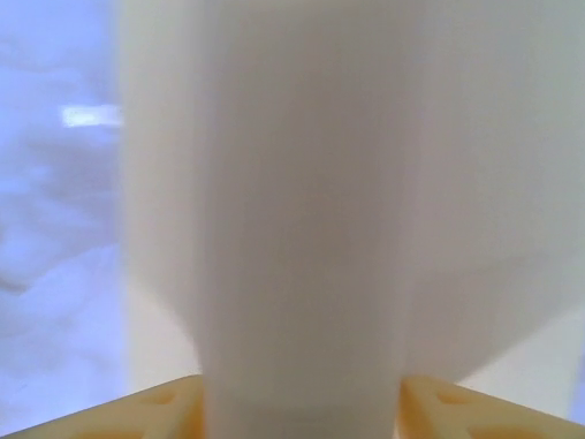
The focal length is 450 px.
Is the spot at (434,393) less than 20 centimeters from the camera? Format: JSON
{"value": true}
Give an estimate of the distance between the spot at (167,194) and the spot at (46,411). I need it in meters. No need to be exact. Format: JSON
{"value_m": 0.08}
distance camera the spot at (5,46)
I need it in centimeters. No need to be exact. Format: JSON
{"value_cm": 10}
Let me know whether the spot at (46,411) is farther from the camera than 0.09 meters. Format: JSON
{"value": true}
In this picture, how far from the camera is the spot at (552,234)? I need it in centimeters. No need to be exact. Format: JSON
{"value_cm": 10}
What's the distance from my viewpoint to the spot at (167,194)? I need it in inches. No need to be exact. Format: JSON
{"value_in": 4}
